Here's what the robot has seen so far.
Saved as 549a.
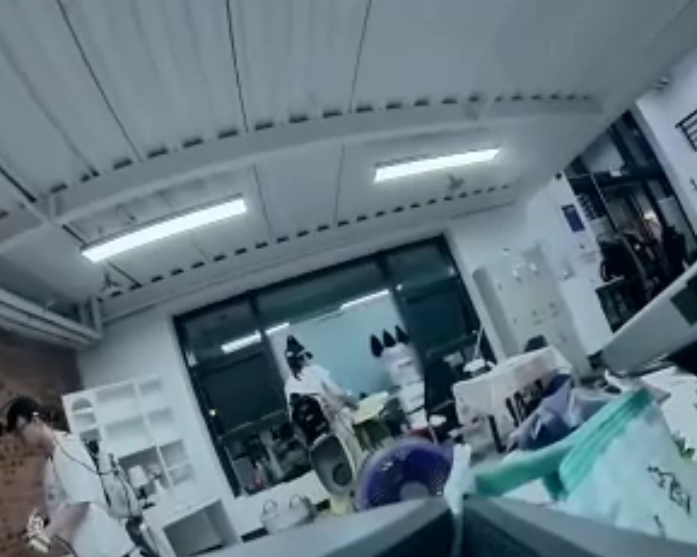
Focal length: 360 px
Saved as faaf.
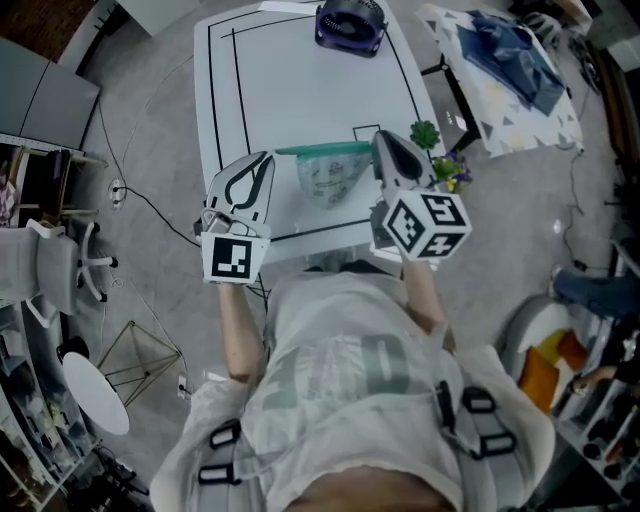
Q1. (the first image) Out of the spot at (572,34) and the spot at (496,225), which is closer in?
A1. spot at (572,34)

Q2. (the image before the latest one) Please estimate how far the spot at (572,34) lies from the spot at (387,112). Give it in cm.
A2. 156

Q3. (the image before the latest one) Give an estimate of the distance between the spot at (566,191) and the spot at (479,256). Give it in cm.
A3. 195

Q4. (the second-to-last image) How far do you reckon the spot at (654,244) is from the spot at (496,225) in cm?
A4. 266

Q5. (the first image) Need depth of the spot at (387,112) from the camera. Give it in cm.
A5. 267

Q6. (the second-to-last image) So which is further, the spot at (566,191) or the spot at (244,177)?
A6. spot at (566,191)

